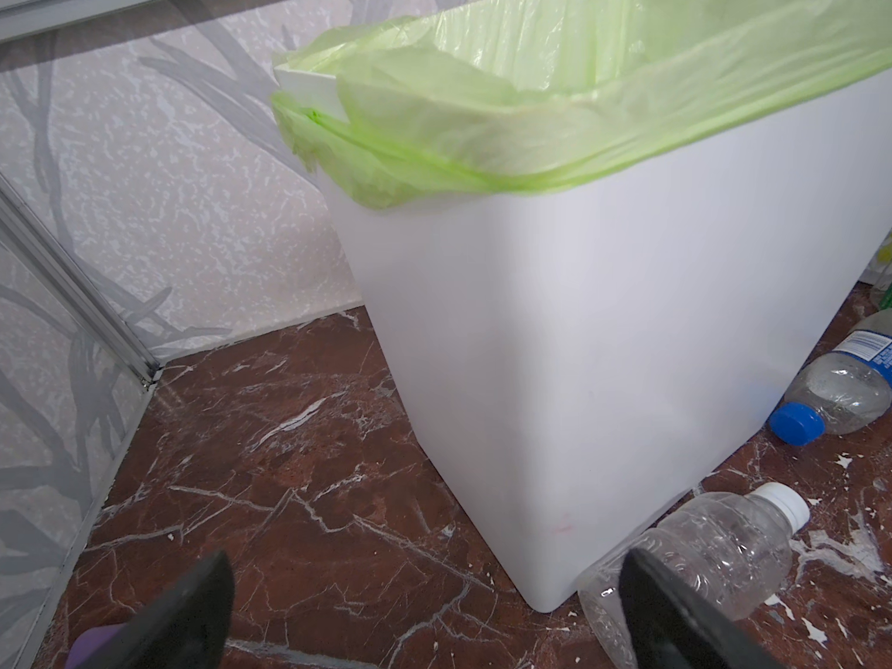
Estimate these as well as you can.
TCP approach offset of the white cap @ 778,493: 13.7 cm
lateral gap from the jaws to the white cap @ 778,493: Right: 24.5 cm
